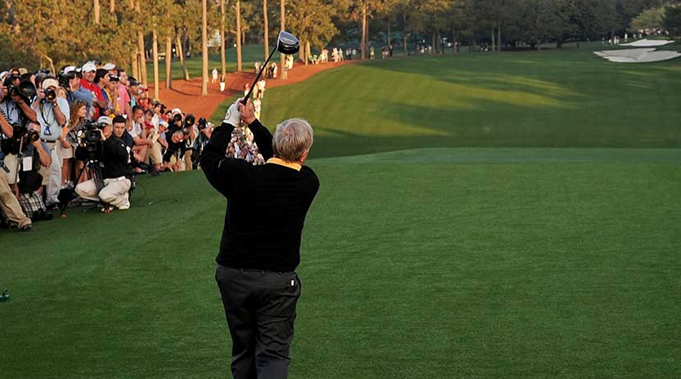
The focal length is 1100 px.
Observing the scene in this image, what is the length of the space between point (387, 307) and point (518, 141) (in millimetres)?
44201

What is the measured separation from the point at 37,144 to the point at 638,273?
8.86m

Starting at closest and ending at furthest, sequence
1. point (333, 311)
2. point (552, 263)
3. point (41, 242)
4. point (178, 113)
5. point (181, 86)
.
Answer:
point (333, 311), point (552, 263), point (41, 242), point (178, 113), point (181, 86)

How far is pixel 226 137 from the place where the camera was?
6520mm

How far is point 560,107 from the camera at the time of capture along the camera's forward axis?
64239mm

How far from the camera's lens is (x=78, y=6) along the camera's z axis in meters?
49.5

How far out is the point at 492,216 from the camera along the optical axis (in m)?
15.3

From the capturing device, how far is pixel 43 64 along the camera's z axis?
49896 millimetres

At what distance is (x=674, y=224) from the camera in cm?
1441

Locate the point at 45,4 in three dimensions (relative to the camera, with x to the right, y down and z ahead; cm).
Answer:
(-1283, -807, 4856)

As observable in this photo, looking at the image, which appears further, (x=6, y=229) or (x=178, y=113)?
(x=178, y=113)

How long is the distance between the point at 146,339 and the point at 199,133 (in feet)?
63.5

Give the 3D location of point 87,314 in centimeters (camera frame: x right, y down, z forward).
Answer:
(-223, 110, 990)

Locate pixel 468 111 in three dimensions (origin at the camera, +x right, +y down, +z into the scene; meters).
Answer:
(7.45, -4.53, 63.73)

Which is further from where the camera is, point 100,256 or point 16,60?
point 16,60

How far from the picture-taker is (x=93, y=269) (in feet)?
38.8

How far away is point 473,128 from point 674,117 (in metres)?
11.2

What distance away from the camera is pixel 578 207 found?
15931 mm

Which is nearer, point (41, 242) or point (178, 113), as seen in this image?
point (41, 242)

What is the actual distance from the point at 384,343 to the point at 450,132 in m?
49.5

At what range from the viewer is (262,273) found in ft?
21.0

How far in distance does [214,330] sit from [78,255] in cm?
401

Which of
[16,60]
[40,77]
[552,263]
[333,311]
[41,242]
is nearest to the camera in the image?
[333,311]
